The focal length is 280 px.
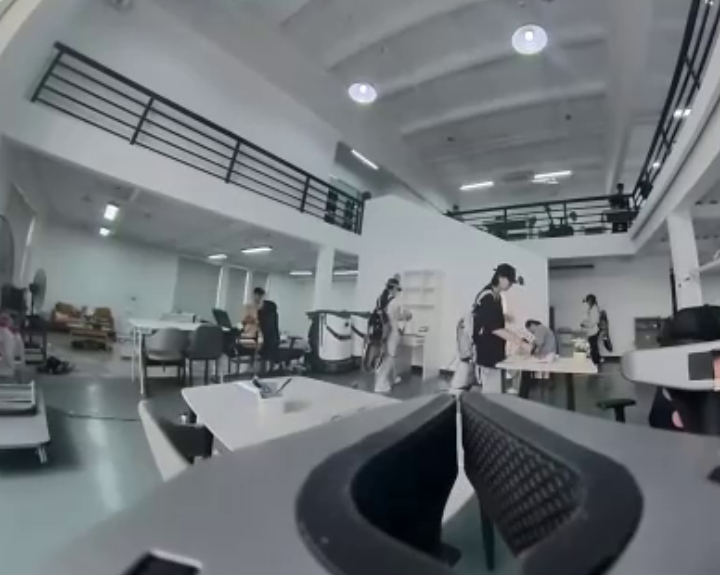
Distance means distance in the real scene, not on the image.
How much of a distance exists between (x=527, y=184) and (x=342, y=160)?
5849 mm

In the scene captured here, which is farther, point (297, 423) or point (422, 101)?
point (422, 101)

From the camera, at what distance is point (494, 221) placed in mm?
5864

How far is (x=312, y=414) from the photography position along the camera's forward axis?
1.02 meters

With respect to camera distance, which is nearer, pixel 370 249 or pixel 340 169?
pixel 370 249

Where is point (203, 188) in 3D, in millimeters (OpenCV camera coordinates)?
(-2266, -1304, 3786)

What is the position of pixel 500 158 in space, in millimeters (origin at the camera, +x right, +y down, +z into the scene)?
(3846, -3702, 6676)

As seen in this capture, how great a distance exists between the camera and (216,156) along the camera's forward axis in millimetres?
4034

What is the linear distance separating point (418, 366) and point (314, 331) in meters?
1.93

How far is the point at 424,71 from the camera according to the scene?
15.075 ft

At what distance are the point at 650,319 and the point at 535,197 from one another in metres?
5.38

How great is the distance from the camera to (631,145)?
430.5 cm

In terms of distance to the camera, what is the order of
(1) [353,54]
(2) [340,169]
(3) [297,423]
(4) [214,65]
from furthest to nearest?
1. (2) [340,169]
2. (1) [353,54]
3. (4) [214,65]
4. (3) [297,423]

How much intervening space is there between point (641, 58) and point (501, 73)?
2.72 metres

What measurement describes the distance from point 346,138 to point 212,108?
9.530 ft

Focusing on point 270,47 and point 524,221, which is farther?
point 524,221

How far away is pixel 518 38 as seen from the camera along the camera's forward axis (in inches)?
94.25

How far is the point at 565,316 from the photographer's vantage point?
4.95 meters

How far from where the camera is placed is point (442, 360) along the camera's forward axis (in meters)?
4.57

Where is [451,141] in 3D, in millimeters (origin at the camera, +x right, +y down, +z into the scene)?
(2299, -3929, 6547)

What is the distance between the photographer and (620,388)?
2.87 metres

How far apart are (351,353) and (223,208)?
3.09m

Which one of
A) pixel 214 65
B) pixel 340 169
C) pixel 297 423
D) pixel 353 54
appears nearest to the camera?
pixel 297 423
